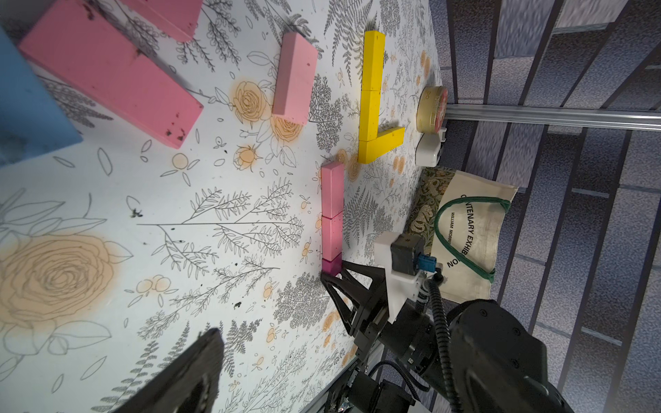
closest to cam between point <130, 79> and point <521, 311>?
point <130, 79>

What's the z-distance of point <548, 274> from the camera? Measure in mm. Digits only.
624

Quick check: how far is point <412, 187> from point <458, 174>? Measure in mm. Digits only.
125

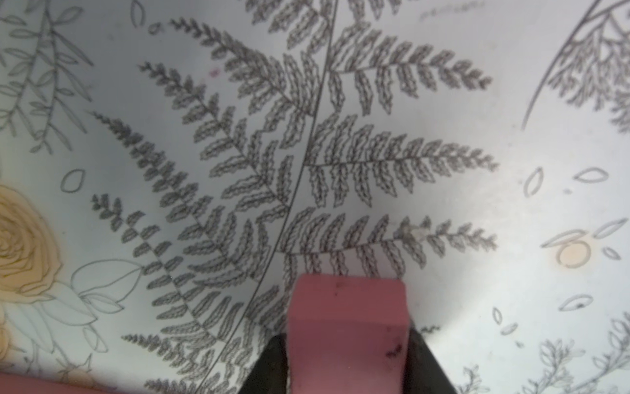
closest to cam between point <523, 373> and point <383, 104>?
point <383, 104>

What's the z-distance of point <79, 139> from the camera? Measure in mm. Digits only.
88

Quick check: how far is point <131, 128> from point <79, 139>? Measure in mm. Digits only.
15

